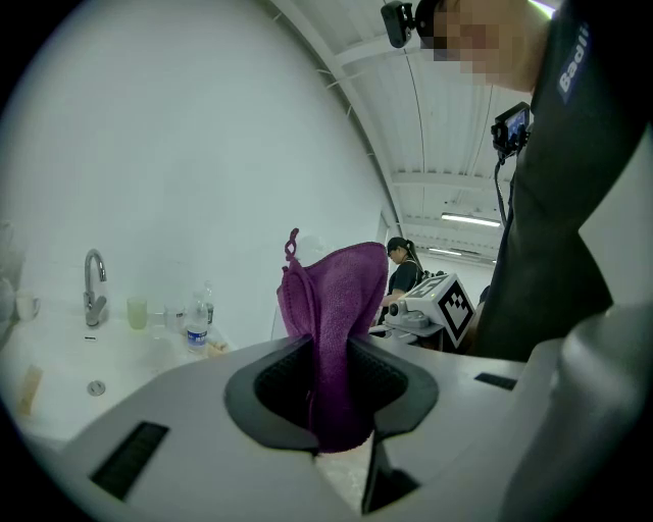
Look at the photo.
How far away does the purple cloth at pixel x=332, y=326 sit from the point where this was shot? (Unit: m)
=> 0.099
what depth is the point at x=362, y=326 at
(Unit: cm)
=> 10.9
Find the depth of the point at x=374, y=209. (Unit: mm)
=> 2307
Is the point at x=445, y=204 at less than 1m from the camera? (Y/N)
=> N
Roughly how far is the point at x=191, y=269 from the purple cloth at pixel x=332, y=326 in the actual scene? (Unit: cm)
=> 72.1
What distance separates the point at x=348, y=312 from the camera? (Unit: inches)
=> 4.0
